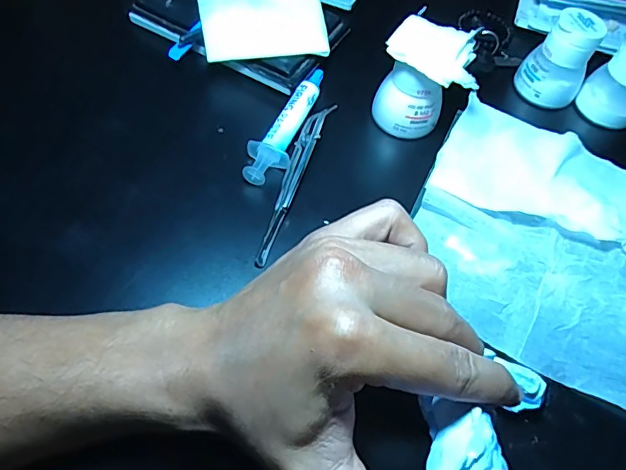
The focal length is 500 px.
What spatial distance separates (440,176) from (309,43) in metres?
0.146

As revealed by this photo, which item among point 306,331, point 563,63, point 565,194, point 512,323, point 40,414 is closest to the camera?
point 306,331

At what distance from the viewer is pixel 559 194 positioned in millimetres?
327

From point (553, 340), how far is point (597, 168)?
137 millimetres

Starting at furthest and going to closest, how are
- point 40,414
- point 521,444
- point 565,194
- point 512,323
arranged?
point 565,194, point 512,323, point 521,444, point 40,414

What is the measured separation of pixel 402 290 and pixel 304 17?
0.274 metres

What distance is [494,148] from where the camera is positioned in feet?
1.137

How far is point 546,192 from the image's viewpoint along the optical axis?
12.88 inches

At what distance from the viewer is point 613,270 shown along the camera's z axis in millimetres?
309

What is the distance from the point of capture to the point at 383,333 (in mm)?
168

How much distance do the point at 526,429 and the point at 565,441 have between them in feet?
0.072

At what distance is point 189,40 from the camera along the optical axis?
37.1 cm

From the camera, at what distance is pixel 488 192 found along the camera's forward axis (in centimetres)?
32.6

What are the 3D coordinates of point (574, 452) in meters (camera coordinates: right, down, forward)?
(0.140, 0.117, 0.268)

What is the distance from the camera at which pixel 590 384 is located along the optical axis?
0.936 feet

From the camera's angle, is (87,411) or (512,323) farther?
(512,323)

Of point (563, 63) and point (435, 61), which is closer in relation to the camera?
point (435, 61)

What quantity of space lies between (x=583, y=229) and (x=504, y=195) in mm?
52

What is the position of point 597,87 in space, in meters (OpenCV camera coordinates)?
(0.231, -0.119, 0.404)

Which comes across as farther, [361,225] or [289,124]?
[289,124]

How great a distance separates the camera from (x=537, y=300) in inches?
11.63

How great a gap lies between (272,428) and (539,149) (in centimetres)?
27.1

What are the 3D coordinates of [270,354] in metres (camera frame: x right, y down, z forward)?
(-0.015, 0.043, 0.179)
